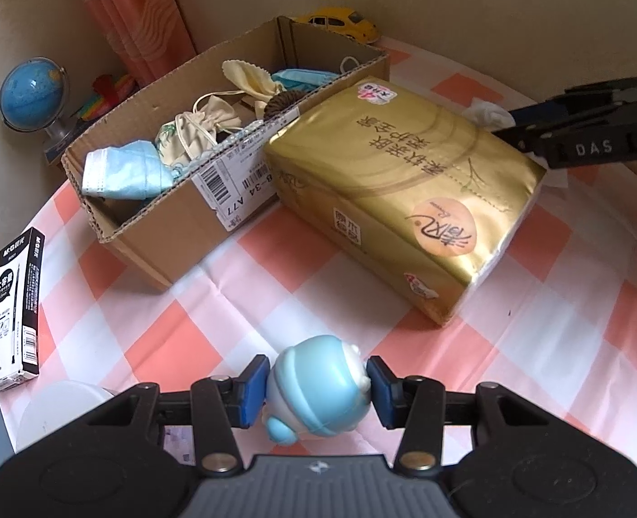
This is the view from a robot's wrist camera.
Query: i need the depth for the cardboard box seen at column 178, row 214
Result: About 17.3 centimetres
Query: i need the depth for the gold tissue pack seen at column 404, row 183
Result: About 15.1 centimetres
Query: i need the depth for the surface at column 352, row 303
Result: About 19.1 centimetres
